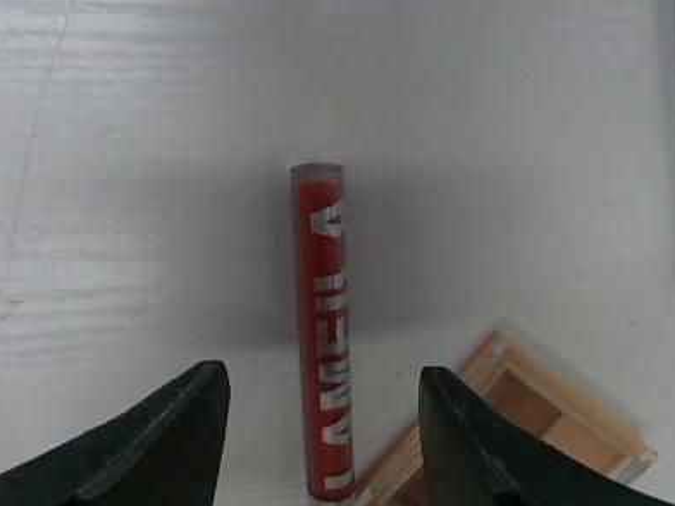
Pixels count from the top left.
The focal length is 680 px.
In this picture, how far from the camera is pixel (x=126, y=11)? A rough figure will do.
0.15 m.
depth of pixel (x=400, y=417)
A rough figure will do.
0.19 m.
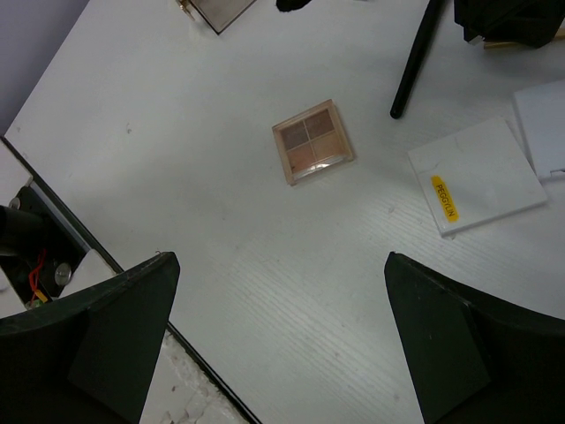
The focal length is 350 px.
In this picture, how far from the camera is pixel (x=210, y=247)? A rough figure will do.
0.37 m.
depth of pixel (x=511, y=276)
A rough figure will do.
0.25 m.
